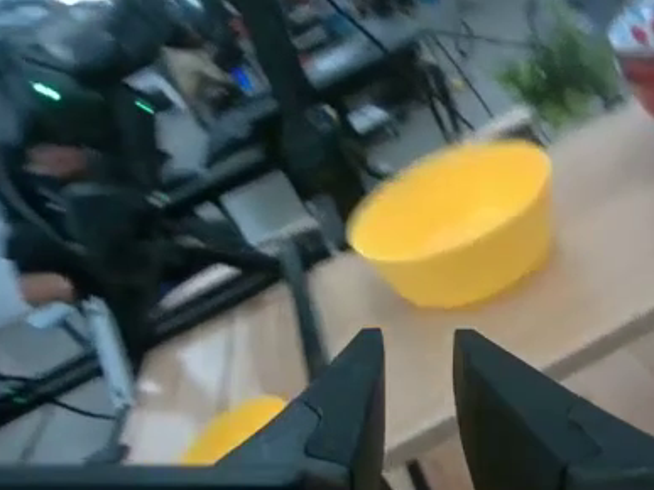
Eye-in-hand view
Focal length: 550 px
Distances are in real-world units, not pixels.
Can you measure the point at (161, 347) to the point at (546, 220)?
0.620 m.

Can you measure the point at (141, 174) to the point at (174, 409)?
0.286 m.

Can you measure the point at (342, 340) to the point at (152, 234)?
0.244 m.

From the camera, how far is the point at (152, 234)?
0.492 m.

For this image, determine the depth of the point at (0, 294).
3.666 m.

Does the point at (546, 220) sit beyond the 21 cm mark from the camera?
Yep.

